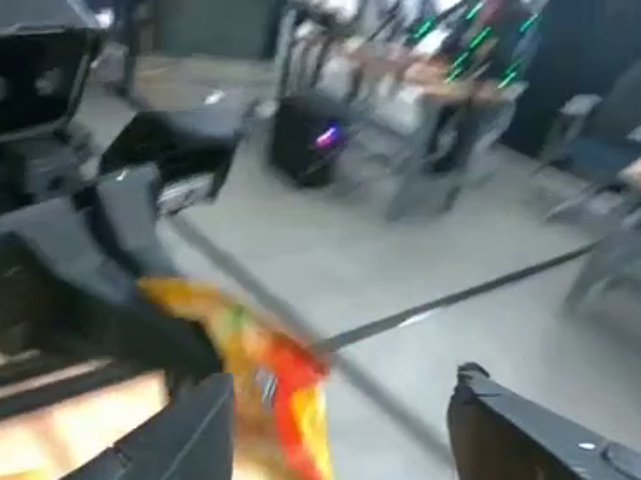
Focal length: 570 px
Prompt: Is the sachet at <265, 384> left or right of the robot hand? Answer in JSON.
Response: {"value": "left"}

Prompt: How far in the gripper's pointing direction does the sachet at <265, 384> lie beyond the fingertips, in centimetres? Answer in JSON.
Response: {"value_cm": 5.6}

